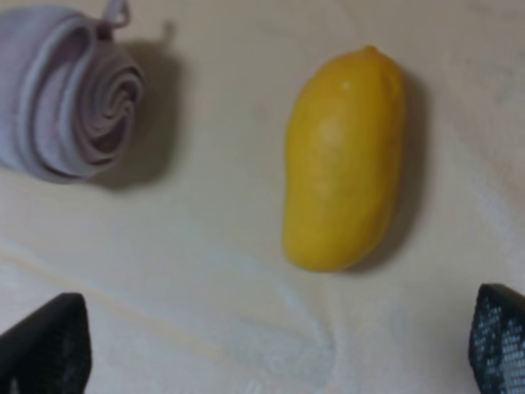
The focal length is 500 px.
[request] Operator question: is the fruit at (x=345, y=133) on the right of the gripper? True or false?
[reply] true
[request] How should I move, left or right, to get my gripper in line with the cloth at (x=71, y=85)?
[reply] left
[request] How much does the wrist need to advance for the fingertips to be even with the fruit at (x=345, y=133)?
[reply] 13.1 cm
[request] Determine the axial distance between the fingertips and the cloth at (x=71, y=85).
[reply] 16.0 cm
